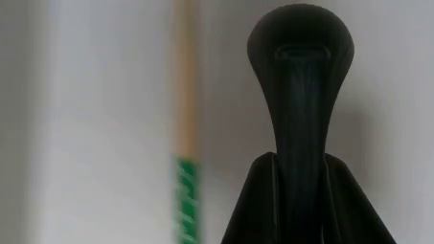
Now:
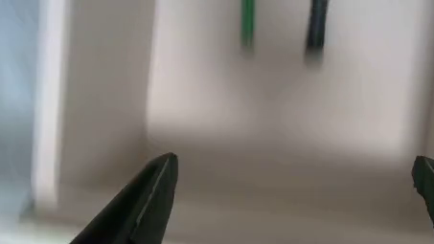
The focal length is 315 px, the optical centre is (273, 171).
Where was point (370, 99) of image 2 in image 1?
out of view
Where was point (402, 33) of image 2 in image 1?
out of view
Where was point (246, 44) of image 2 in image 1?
out of view
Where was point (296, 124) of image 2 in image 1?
out of view
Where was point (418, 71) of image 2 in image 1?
out of view
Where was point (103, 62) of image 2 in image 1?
out of view
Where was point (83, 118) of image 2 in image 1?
out of view
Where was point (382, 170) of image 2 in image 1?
out of view
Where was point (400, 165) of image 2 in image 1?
out of view
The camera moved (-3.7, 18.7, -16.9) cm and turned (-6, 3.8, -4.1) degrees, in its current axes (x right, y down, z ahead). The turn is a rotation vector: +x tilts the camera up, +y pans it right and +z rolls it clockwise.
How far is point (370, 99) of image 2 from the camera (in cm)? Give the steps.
In image 1: out of view, so can't triangulate
Depth by eye ~ 36.0 cm
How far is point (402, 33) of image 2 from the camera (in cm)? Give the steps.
In image 1: out of view, so can't triangulate
Depth by eye ~ 35.0 cm
